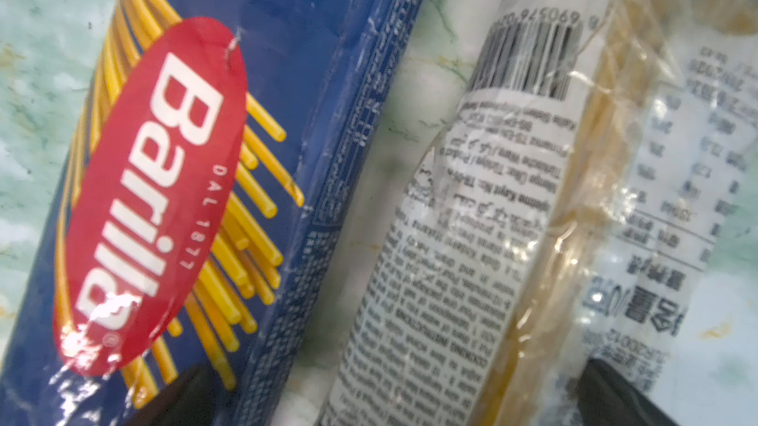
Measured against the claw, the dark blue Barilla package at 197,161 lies left.
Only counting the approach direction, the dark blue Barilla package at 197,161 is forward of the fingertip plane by 1.8 cm.
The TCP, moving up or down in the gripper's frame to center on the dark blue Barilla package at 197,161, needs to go 5.0 cm up.
